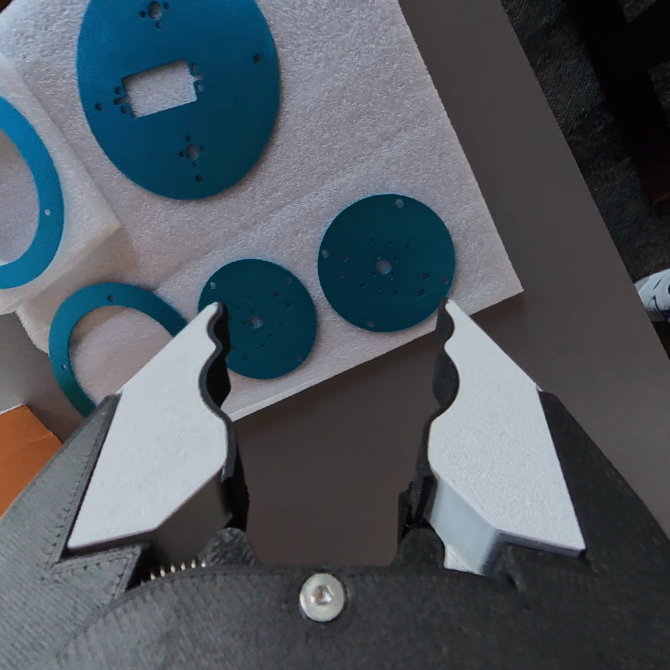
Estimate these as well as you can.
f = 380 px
the white foam sheet near column 352, row 48 camera depth - 19.4 cm
sensor-to-pixel column 606, row 424 distance - 23.2 cm
the raised white foam block near column 43, row 119 depth - 22.3 cm
distance from camera to the small blue perforated disc near column 269, row 319 - 24.1 cm
